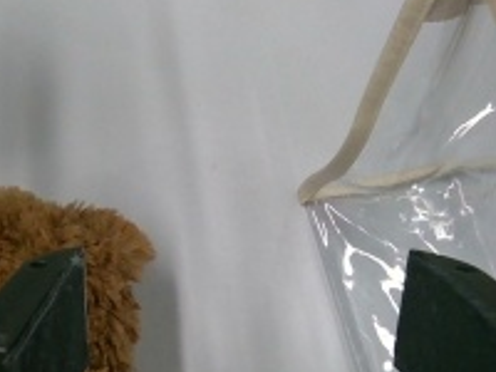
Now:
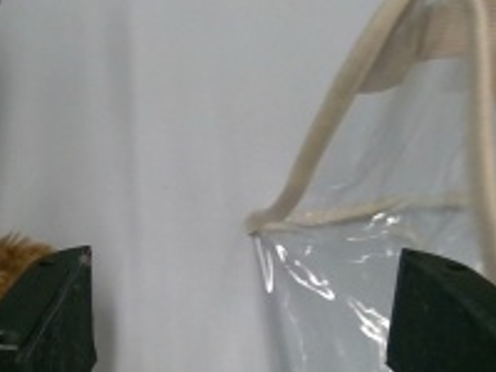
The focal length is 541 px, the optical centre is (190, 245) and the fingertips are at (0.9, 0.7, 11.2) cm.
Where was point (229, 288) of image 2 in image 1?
[287, 255]
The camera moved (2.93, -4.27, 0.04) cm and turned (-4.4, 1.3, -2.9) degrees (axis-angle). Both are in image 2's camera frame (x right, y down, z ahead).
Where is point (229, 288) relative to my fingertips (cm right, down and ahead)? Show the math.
In image 1: (287, 255)
Lens distortion: small
Without the rotation = (287, 255) rotated by (4.4, -1.3, 2.9) degrees = (275, 218)
Parallax in y = 218 − 288 = -70 px
Pixels from centre = 218 − 245 = -27 px
Depth = (focal length × move down − pixels from centre × move ahead) / parallax = (541 × (-4.27) − (-27) × 0.04) / (-70) = (-2310.07 − (-1.08)) / (-70) = -2308.99 / (-70) = 33.0 cm
Right of the camera = (x − centre x) × depth / focal length = (229 − 190) × 33.0 / 541 = 2.4 cm
Down from the camera = (y − centre y) × depth / focal length = (288 − 245) × 33.0 / 541 = 2.6 cm
Offset = (right, down, depth) − fingertips = (2.4, 2.6, 33.0) − (0.9, 0.7, 11.2) = (1.5, 1.9, 21.8) cm
Is that point where the fingertips would close? no
